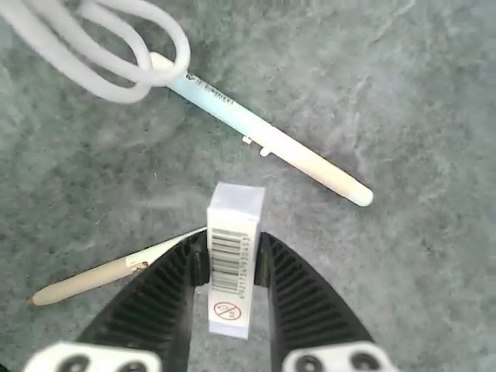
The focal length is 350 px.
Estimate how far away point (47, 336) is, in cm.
22.5
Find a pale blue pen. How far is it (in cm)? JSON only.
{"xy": [257, 131], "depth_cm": 18.9}
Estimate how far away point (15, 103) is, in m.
0.188
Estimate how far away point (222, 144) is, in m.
0.197
